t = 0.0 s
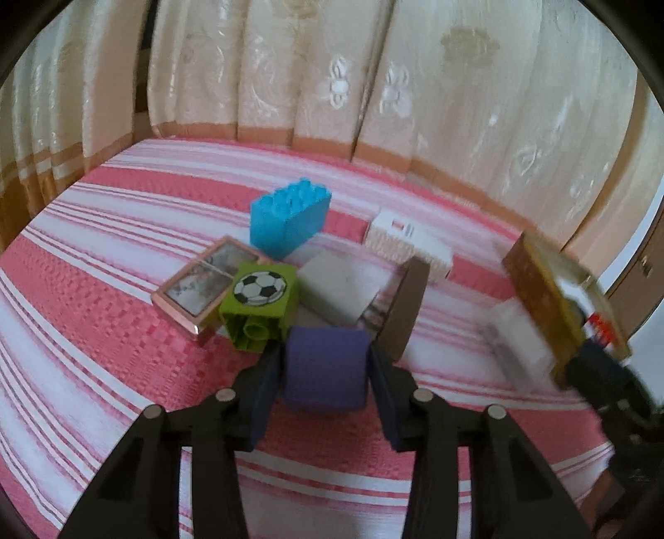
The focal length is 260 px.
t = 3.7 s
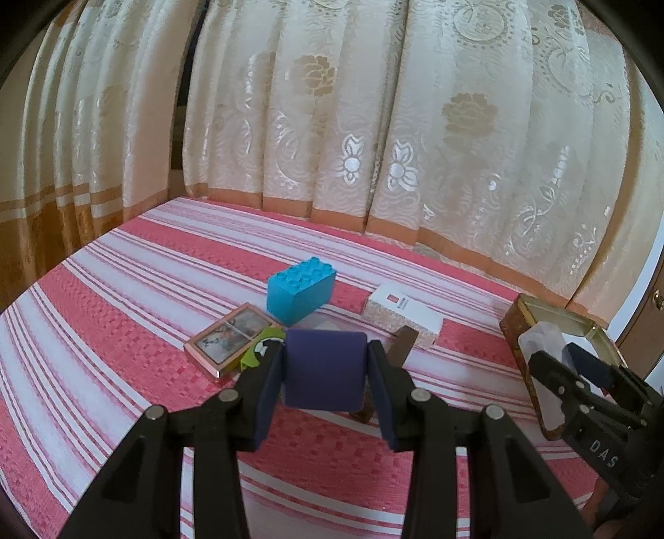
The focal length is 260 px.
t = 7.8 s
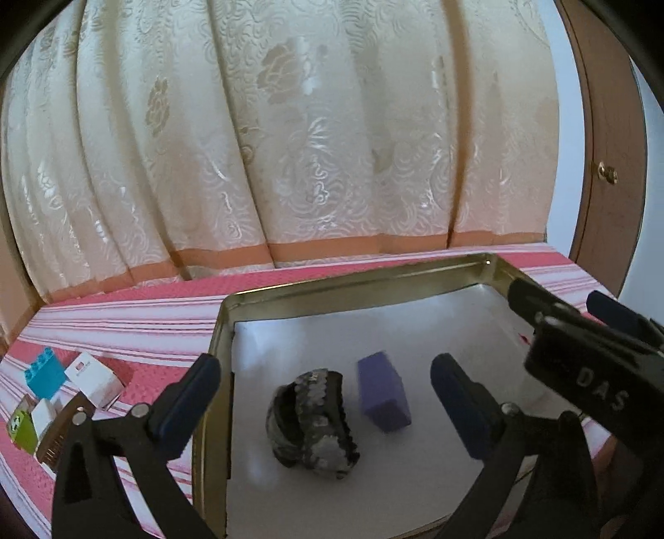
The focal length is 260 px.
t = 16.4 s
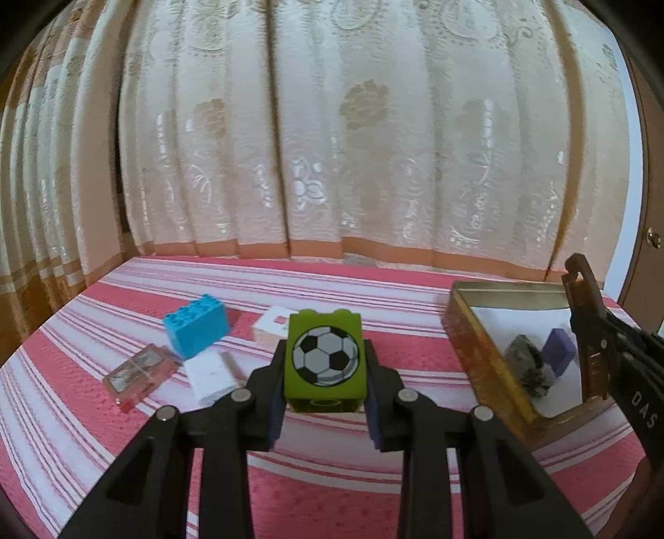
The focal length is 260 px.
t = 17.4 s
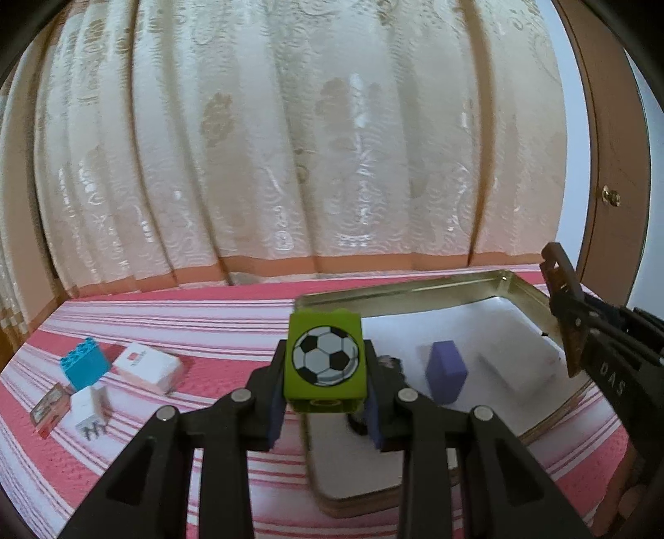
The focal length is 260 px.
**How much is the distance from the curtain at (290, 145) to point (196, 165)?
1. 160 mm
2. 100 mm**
1

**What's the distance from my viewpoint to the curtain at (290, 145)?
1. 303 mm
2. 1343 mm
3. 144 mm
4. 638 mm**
1

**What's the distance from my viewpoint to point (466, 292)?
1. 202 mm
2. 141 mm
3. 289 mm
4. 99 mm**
3

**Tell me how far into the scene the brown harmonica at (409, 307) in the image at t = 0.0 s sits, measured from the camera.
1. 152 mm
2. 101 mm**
1

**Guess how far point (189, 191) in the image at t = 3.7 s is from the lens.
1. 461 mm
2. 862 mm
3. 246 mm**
1

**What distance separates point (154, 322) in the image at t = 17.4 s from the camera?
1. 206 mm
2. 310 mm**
2

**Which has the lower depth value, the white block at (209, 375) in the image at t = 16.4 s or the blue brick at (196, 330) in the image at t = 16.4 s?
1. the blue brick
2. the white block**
2

